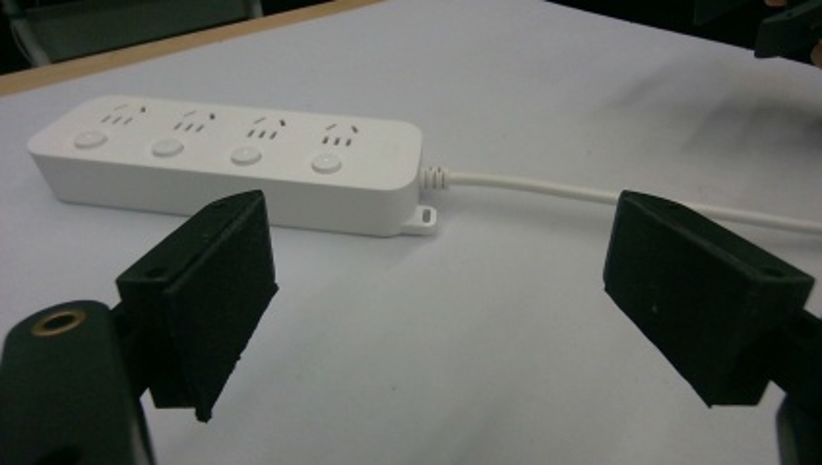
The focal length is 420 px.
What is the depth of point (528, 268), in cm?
20.8
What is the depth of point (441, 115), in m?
0.320
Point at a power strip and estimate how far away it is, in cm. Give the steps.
Pixel: (140, 154)
Opposite edges: (29, 144), (417, 181)
Span in pixels = √((417 - 29)² + (181 - 144)²) = 390 px
Physical span ≈ 20.1 cm
Depth = focal length × physical span / span in pixels = 420 × 20.1 / 390 = 21.6 cm
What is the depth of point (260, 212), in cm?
9.5
